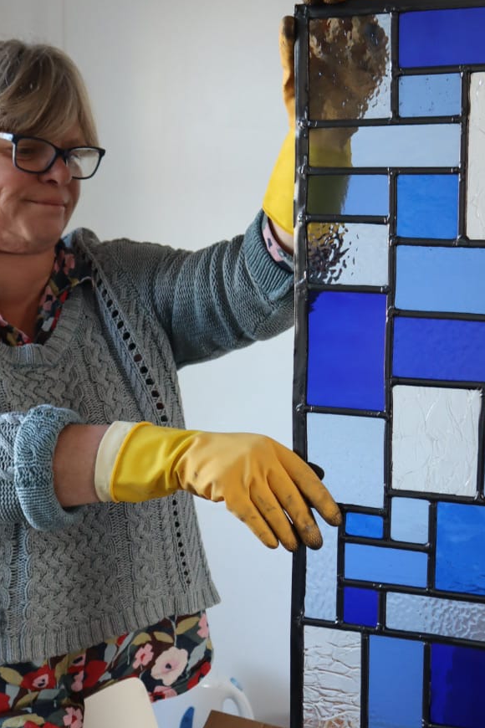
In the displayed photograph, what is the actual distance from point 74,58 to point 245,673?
1.47 m

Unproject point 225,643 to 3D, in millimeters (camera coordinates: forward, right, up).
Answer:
(2392, -40, -652)

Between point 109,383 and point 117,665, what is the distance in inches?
13.4

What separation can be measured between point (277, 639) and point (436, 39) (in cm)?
170

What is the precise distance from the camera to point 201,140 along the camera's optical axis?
2282mm

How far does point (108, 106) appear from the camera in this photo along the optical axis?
2376 mm

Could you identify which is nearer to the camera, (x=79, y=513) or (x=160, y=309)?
(x=79, y=513)

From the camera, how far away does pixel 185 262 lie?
4.28 feet

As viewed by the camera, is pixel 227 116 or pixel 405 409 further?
pixel 227 116

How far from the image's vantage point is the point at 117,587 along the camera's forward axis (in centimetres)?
119

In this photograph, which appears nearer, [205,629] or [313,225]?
[313,225]

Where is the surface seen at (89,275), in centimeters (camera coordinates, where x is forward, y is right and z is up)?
(129, -19, 11)

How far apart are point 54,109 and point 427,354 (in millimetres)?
545

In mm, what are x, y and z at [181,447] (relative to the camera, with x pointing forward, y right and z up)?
(922, -55, -75)

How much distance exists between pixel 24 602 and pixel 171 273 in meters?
0.44

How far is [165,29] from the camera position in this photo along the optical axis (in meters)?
2.29

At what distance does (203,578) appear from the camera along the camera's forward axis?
1.29 metres

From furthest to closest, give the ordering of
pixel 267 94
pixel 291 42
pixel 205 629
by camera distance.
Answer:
pixel 267 94, pixel 205 629, pixel 291 42

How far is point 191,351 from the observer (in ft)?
4.41

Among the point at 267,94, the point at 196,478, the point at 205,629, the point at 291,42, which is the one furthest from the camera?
the point at 267,94

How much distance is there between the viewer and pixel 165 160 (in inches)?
91.5

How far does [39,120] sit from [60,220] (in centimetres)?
12

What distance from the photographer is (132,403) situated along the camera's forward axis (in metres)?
1.25
